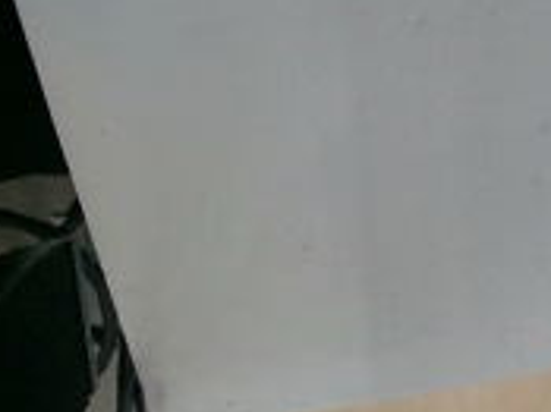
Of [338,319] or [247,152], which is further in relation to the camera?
[338,319]

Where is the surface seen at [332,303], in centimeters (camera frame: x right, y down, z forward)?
(3.1, 5.2, 36.1)

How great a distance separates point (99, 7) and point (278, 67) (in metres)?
0.08

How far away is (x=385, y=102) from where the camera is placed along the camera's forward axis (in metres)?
0.32

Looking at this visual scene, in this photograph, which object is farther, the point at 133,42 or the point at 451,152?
the point at 451,152

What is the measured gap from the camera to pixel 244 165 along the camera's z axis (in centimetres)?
32.9

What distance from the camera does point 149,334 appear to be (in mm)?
366

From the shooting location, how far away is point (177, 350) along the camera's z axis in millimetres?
370

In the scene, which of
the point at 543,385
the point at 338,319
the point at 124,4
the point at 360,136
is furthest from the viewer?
the point at 543,385

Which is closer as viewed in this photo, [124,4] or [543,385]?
[124,4]

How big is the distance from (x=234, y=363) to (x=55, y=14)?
197 millimetres

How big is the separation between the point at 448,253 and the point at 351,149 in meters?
0.08

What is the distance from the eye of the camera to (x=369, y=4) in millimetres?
301

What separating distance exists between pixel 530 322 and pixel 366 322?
0.09 m

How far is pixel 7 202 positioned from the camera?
1.09m

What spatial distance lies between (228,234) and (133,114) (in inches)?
2.89

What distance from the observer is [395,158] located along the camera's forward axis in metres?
0.33

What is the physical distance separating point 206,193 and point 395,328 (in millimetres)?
127

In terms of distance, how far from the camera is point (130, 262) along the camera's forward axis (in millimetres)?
349

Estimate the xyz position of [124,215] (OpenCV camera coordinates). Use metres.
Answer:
(-0.072, 0.005, 0.338)

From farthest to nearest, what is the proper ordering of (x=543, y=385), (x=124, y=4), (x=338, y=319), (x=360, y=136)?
(x=543, y=385) > (x=338, y=319) > (x=360, y=136) > (x=124, y=4)

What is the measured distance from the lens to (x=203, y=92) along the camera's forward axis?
0.32 metres

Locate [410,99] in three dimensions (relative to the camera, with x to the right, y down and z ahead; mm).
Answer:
(64, -50, 318)
